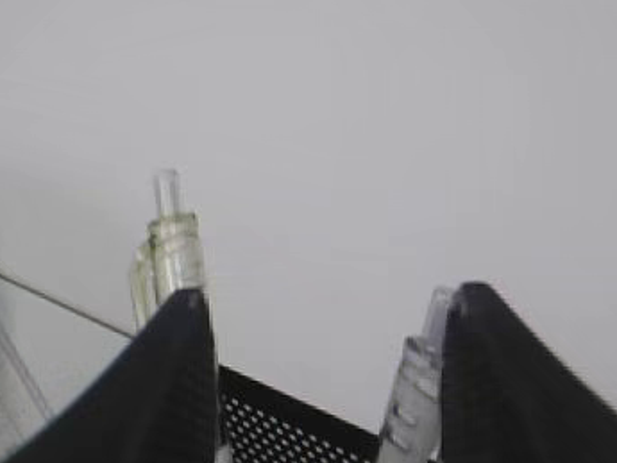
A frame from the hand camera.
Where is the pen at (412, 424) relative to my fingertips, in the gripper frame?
Right: 1.6 centimeters / down: 4.1 centimeters / forward: 2.2 centimeters.
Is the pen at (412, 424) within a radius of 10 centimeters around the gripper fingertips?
Yes.
